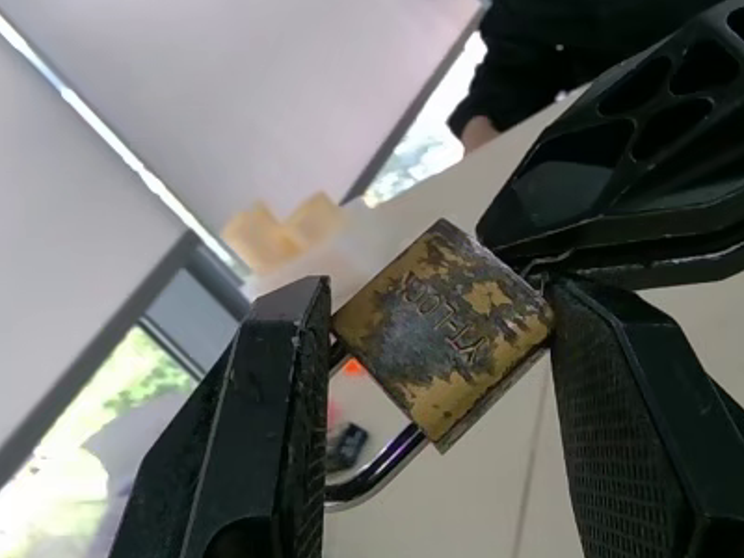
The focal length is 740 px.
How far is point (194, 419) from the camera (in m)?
0.072
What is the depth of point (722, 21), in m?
0.092
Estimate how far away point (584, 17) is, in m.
0.937
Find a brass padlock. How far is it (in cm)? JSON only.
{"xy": [445, 326], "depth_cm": 10.3}
